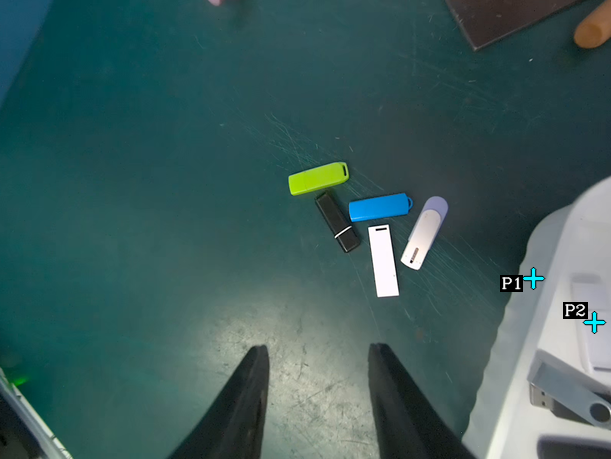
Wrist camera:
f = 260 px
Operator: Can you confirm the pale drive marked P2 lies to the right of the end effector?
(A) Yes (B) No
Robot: (A) Yes
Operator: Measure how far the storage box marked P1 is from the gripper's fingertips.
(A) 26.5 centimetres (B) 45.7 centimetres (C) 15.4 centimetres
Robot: (C) 15.4 centimetres
